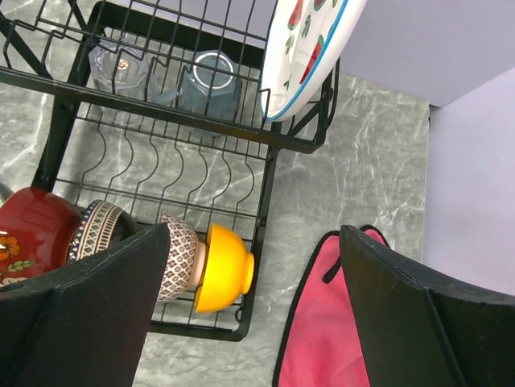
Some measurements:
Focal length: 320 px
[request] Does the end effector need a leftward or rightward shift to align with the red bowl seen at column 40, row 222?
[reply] Left.
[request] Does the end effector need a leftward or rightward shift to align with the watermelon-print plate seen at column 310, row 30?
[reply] Right.
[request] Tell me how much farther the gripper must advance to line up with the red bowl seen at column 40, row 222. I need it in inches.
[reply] Approximately 3.9 inches.
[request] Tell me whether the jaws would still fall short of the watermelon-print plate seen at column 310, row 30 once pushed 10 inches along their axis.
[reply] Nope.
